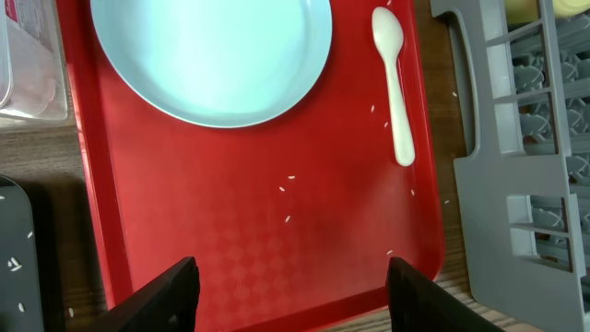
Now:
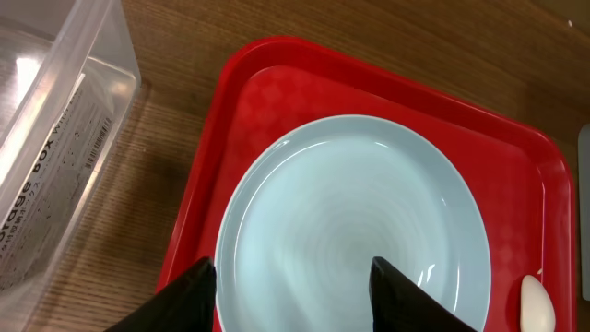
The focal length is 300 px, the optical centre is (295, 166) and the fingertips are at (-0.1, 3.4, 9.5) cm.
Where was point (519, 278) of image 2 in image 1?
[371, 10]
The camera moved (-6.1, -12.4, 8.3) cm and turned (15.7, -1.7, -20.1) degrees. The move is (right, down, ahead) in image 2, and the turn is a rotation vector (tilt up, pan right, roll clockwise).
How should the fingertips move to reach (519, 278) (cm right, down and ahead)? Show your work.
Same point in image 1: (371, 10)
Lens distortion: small
Corrected for the turn = (371, 10) rotated by (-15.7, 1.7, 20.1) degrees = (406, 134)
Parallax in y = 134 - 278 = -144 px
Pixels from centre = 134 - 166 = -32 px
Depth = (focal length × move down - pixels from centre × move ahead) / parallax = (300 × (-12.4) - (-32) × 8.3) / (-144) = (-3720 - (-265.6)) / (-144) = -3454.4 / (-144) = 24.0 cm
Right of the camera ≈ 18.2 cm
Down from the camera ≈ 9.1 cm
Offset = (right, down, depth) - fingertips = (18.2, 9.1, 24.0) - (-0.1, 3.4, 9.5) = (18.3, 5.7, 14.5) cm
Between the fingers? no
